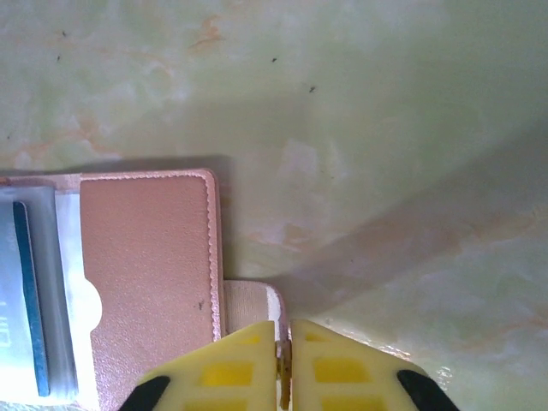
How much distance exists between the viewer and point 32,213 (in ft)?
0.451

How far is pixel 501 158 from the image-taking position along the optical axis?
9.8 cm

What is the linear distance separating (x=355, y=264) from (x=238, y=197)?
4.7 centimetres

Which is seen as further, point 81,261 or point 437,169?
point 81,261

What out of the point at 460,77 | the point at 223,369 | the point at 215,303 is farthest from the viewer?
the point at 215,303

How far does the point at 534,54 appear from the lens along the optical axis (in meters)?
0.093

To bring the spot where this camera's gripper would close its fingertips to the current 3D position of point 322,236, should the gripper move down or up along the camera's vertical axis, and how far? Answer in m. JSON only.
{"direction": "up", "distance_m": 0.026}

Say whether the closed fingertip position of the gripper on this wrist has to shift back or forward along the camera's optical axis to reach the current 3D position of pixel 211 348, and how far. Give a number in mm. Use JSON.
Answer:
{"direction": "back", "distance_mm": 18}

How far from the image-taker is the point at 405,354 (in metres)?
0.110

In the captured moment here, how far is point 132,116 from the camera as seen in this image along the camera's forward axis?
13.0 centimetres

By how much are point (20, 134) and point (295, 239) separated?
5.19 inches

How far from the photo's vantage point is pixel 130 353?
0.428 feet

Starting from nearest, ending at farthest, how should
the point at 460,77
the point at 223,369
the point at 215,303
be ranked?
the point at 223,369
the point at 460,77
the point at 215,303

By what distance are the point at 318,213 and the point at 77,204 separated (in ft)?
0.316

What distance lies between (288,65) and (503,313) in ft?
0.342

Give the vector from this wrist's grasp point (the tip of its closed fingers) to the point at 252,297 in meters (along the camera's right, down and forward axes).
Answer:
(-0.011, -0.003, 0.029)

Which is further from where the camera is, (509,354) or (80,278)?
(80,278)

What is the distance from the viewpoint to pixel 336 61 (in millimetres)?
108

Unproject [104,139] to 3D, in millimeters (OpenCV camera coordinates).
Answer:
(-70, -27, 135)

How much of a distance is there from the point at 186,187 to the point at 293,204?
39mm

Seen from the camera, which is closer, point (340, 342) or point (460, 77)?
point (340, 342)

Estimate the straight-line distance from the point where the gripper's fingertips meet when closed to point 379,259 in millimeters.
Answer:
41

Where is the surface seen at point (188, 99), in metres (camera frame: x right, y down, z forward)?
(-0.032, -0.039, 0.123)

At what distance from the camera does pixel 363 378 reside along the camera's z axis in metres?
0.067

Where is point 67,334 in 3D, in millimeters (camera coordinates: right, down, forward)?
(-89, 54, 140)

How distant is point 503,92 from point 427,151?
1.02 inches

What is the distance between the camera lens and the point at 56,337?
0.141m
